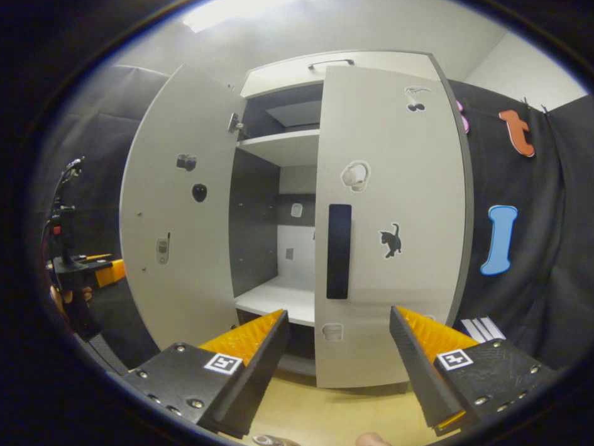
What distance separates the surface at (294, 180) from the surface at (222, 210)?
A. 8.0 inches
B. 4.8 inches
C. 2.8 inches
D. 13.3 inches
D. 13.3 inches

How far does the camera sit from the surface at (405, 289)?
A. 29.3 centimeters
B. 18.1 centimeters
A. 29.3 centimeters

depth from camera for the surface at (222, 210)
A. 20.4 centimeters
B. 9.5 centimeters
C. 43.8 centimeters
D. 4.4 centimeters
C. 43.8 centimeters

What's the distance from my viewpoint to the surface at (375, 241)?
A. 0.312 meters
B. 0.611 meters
A. 0.312 meters

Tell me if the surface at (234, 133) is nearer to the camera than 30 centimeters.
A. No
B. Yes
A. No

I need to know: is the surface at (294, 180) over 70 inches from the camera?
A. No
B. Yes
A. No

